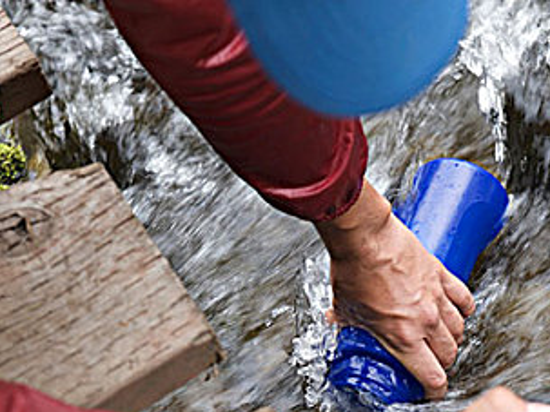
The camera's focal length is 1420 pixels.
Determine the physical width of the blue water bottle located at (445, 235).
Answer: Probably around 76 mm.
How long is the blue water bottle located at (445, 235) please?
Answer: Roughly 196 mm at its longest.
